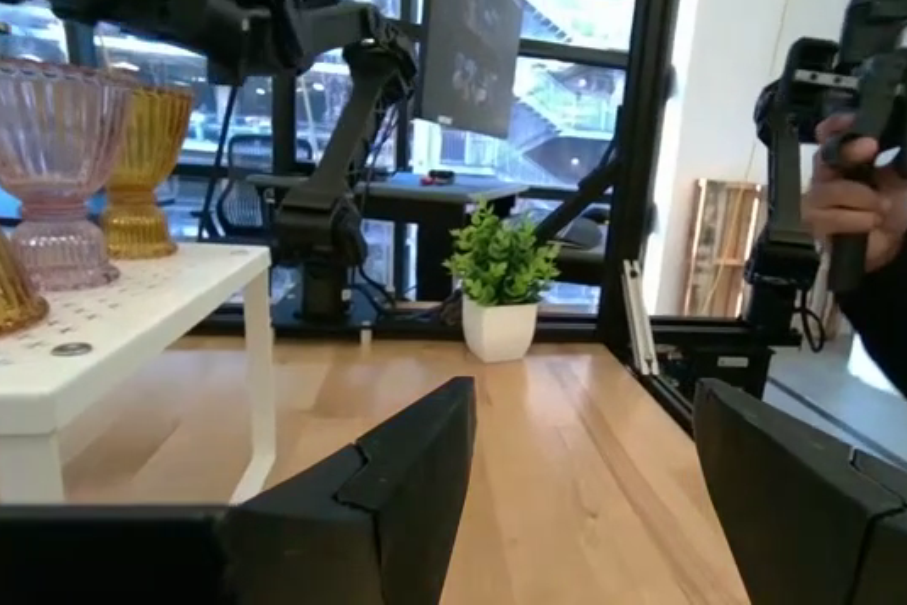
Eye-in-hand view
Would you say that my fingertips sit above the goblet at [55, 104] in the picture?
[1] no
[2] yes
[1] no
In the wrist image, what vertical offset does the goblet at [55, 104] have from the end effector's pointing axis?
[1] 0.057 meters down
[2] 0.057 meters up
[2] 0.057 meters up
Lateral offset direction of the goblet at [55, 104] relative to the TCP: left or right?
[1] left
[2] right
[1] left
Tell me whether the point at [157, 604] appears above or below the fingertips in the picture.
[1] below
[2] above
[1] below
